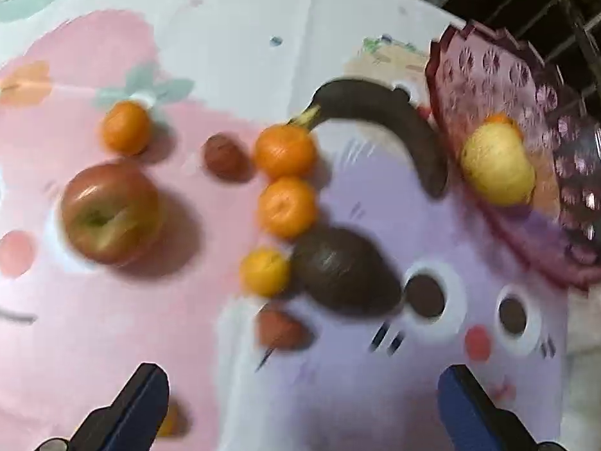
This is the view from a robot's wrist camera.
Reading this photo left to right like a line of text, which comes first, the avocado or the apple? Answer: the apple
Tap the apple on its right side, camera view. Does the apple end up farther or closer, relative to the banana? Answer: farther
After swapping the positions of the banana and the pear in an editor, which side of the pear is the banana on, left or right? Answer: right
Split the photo with one vertical cut so the pear and the avocado land in different parts: is the pear in the left or right part? Answer: right
